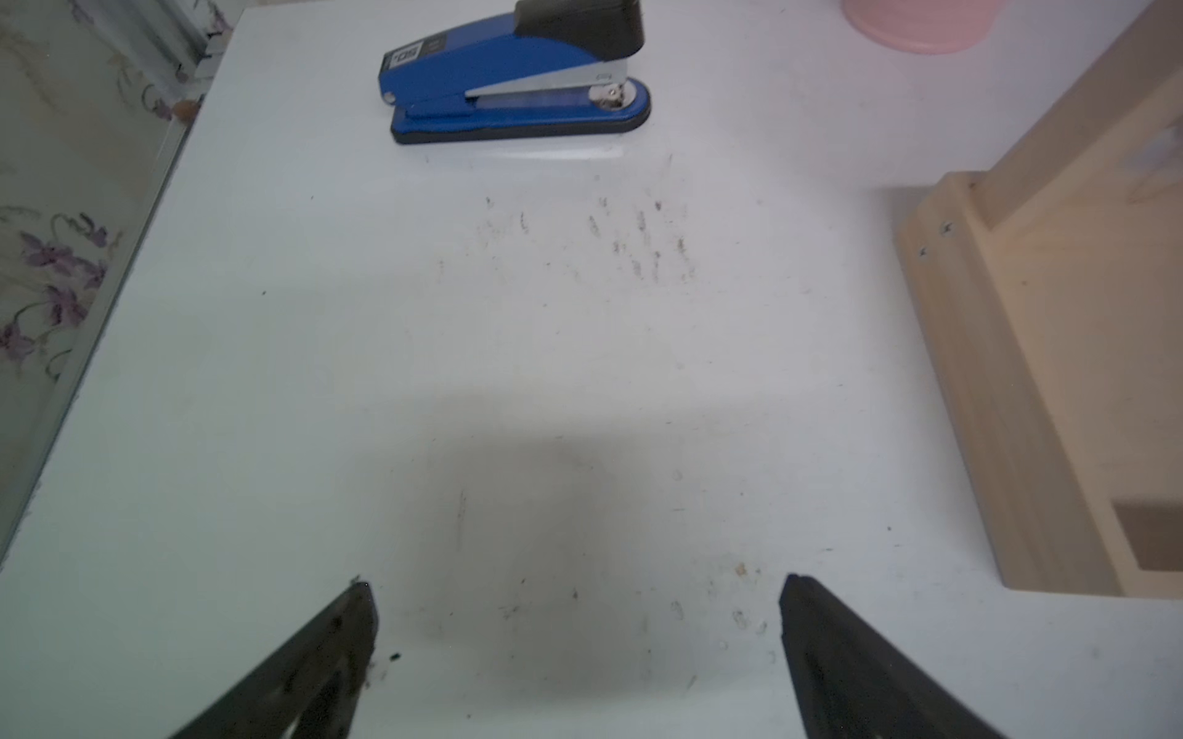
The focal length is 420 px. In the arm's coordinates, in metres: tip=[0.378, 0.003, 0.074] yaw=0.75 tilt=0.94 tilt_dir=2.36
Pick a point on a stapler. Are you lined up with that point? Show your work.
Stapler: pixel (524, 72)
Where the gripper would land if it went straight down: (593, 595)
Gap right in the image ≈ -0.032 m
Gap up in the image ≈ 0.230 m
Image right, in the arm's axes = (cos(yaw), sin(yaw)) = (cos(0.75), sin(0.75)) = (0.732, 0.682)
Image up, in the arm's axes = (-sin(yaw), cos(yaw)) = (-0.682, 0.732)
Move = gap right · image right + gap up · image up = -0.032 · (0.732, 0.682) + 0.230 · (-0.682, 0.732) = (-0.180, 0.147) m
Target = tip + move = (0.378, 0.003) + (-0.180, 0.147) = (0.198, 0.150) m
Distance to move = √((-0.180)² + 0.147²) = 0.232 m
Lined up (within 0.02 m)? 0.232 ≥ 0.02, so no
